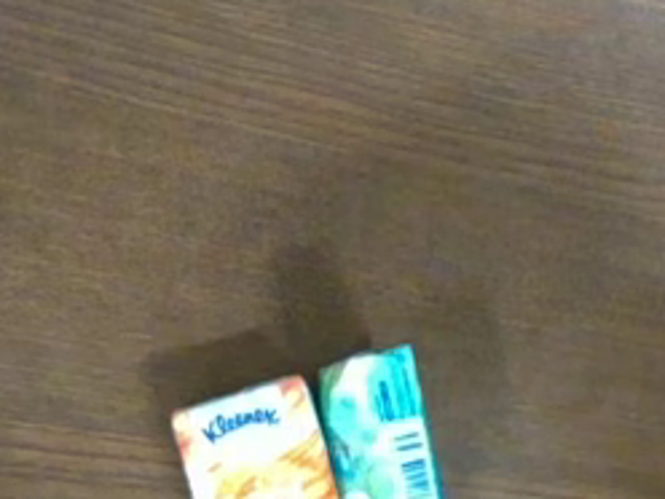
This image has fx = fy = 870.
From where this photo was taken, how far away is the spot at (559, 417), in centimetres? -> Around 38 cm.
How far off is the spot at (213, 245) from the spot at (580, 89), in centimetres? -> Close to 19 cm.
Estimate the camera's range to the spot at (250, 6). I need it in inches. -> It's 16 in away.
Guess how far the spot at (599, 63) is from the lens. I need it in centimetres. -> Around 42 cm.
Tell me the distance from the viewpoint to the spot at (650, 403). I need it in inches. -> 15 in from the camera.
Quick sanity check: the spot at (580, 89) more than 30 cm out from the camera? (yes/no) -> yes
